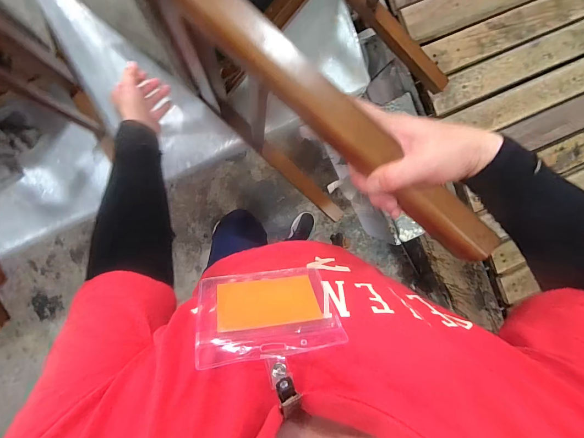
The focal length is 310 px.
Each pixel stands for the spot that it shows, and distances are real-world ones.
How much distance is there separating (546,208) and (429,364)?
21.0cm

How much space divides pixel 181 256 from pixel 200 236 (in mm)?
120

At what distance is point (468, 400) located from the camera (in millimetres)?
192

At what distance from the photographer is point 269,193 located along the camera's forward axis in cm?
144.7

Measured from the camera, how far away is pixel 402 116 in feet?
0.933

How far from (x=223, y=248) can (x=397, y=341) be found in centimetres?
55.5

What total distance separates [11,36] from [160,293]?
1.692ft

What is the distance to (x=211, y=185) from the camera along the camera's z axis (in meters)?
1.397

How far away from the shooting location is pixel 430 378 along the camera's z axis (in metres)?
0.202

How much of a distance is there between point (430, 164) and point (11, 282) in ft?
5.591

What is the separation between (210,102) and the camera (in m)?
0.640

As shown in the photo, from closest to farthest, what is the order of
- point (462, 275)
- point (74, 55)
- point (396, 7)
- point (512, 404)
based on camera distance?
point (512, 404) < point (74, 55) < point (396, 7) < point (462, 275)

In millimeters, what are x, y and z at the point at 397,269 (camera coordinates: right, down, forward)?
(516, 250, 1530)

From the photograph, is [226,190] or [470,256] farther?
[226,190]

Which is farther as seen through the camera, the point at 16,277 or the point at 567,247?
the point at 16,277

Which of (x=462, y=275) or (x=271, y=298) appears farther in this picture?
(x=462, y=275)

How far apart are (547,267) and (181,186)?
51.42 inches

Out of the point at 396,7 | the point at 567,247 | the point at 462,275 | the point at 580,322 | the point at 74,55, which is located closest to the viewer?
the point at 580,322

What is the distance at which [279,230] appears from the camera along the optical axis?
1450 mm

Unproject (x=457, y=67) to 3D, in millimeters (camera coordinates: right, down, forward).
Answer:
(456, -416, 858)

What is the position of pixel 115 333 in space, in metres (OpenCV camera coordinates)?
(-0.136, 0.088, 0.241)

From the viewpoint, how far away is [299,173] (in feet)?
2.389

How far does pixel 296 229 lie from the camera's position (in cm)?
144.2
